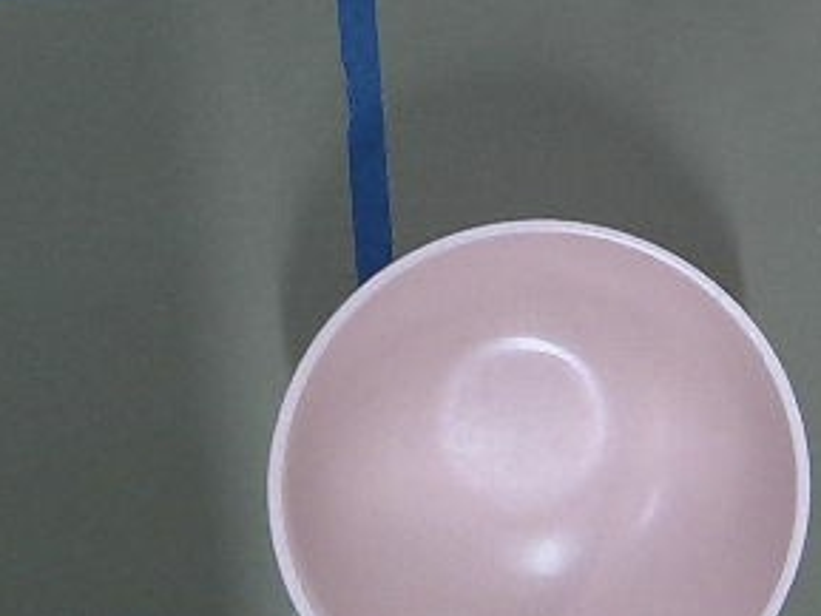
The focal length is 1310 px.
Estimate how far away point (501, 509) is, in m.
0.349
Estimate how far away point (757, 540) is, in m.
0.310
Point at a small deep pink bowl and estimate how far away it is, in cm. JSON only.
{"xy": [544, 472], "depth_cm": 35.1}
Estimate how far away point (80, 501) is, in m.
0.355
